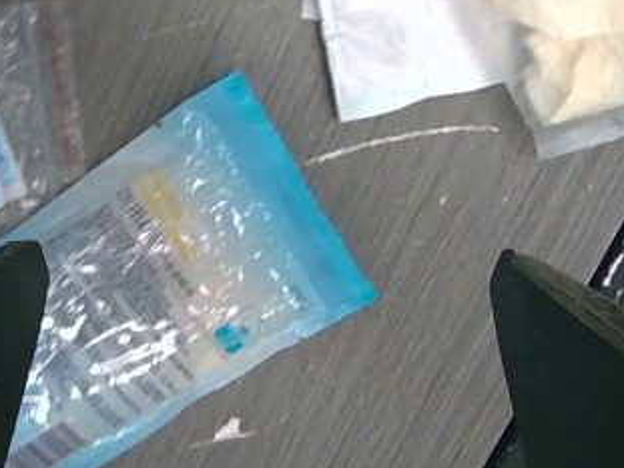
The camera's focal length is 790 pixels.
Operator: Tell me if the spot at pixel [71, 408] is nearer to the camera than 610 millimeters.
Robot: Yes.
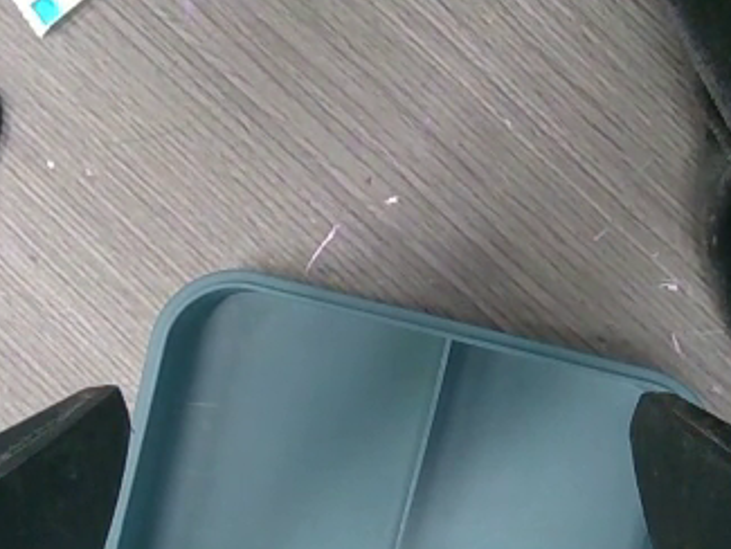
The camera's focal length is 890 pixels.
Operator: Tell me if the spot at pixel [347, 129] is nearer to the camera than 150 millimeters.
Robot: No.
